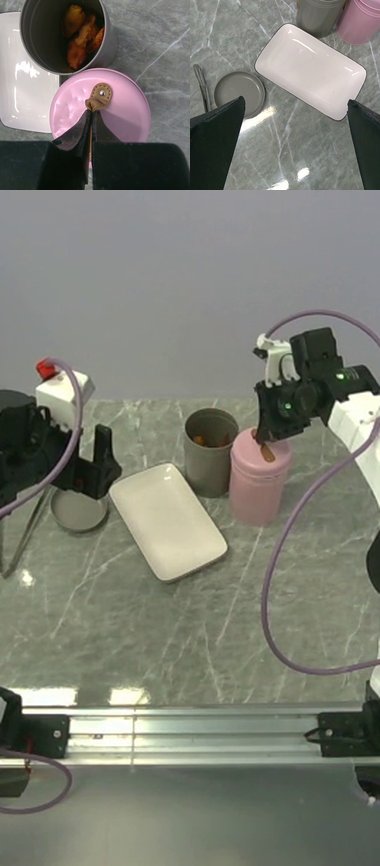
Projected onto the approach axis, the distance from the fingertips to the pink canister seen at (372,9) comes to 247 mm.
The lateral correction needed for the pink canister seen at (372,9) is to the right.
